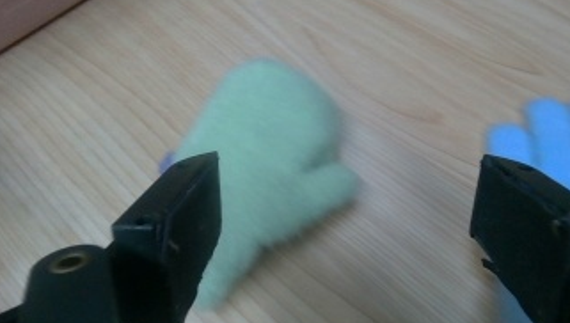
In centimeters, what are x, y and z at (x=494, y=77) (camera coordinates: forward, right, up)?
(20.4, 11.5, 4.6)

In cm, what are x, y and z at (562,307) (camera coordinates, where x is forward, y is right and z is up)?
(6.8, 5.2, -2.7)

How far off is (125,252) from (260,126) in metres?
0.113

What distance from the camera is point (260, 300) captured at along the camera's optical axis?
0.540 ft

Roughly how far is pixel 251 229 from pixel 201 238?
0.071m

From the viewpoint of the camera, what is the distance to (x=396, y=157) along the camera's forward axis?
188mm

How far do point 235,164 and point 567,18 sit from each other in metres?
0.213

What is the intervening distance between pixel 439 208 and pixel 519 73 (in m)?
0.095

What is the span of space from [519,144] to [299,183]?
0.108 m

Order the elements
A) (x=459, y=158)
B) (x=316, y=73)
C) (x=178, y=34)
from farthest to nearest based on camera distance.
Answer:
(x=178, y=34) > (x=316, y=73) > (x=459, y=158)

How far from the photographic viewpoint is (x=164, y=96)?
0.718 feet

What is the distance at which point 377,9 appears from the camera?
0.770ft

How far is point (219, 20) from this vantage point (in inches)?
9.53

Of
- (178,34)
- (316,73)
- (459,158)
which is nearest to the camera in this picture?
(459,158)

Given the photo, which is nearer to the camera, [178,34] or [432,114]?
[432,114]

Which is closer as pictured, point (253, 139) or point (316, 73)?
point (253, 139)

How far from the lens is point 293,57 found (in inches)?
8.78

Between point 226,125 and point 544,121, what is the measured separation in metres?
0.154

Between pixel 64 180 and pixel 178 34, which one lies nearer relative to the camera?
pixel 64 180

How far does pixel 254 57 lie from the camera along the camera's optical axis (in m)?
0.226

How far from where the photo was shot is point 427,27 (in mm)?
225

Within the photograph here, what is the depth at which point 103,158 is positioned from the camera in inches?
8.04

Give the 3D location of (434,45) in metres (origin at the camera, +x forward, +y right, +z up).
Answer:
(0.218, 0.086, 0.067)
